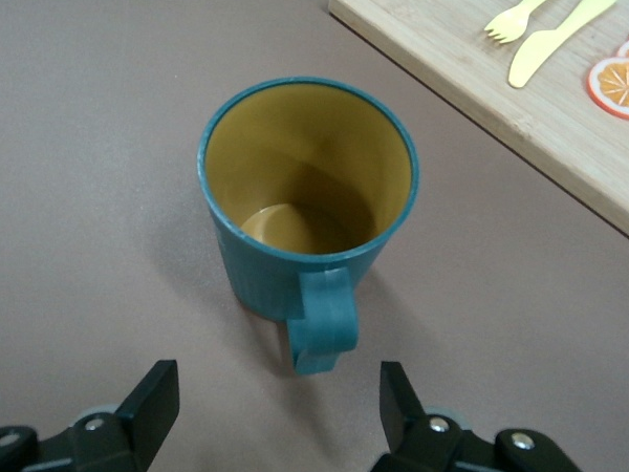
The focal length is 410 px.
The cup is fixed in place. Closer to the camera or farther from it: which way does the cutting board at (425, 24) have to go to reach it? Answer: closer
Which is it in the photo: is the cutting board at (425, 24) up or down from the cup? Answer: up
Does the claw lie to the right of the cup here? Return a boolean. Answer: false
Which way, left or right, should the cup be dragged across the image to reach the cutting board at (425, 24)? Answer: right
